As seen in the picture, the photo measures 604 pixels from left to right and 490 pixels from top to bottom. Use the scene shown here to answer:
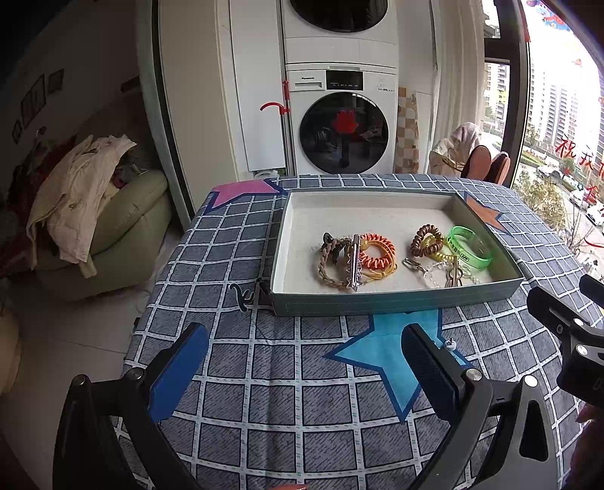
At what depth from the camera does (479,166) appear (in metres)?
0.694

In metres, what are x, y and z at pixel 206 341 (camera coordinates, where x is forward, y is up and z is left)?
(0.104, -0.042, 0.049)

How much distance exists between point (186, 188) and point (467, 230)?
1.123 m

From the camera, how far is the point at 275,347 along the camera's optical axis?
0.643 feet

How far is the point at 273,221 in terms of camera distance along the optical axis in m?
0.353

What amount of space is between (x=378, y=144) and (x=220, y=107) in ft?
2.843

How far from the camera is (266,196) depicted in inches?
16.57

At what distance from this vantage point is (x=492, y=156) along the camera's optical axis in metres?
0.679

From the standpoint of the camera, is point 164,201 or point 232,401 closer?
point 232,401

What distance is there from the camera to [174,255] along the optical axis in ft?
1.001

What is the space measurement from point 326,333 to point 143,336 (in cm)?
19.9

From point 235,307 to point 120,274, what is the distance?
0.935 metres

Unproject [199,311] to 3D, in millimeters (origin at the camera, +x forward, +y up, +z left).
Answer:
(234, -59, 115)

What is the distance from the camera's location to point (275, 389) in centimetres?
16.5

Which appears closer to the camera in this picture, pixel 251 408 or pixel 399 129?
pixel 251 408

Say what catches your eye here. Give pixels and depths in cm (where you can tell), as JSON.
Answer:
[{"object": "braided cord", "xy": [328, 264]}, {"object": "green armchair", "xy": [125, 234], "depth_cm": 71.1}, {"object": "spiked metal clip", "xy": [356, 264], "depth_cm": 24.1}, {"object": "orange coil band", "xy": [378, 253]}]

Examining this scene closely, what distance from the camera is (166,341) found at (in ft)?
0.665
